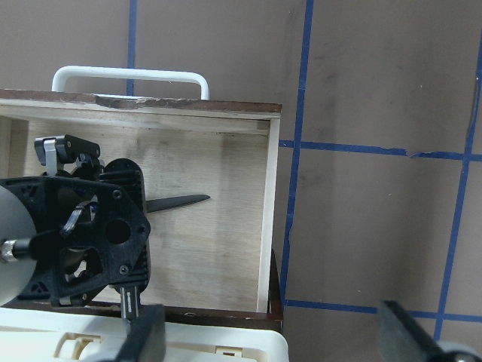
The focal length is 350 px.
What advance is still needed to bring the fingertips level with the white bar handle? Tell me briefly.
Answer:
Roughly 0.225 m ahead of the tips.
tell me up or down in the wrist image to point at the white bar handle
Answer in a sentence.
Answer:
Go up.
What's the horizontal offset of the white bar handle from the tool tip in this view? Answer in a sentence.
Answer:
That's 0.198 m left.
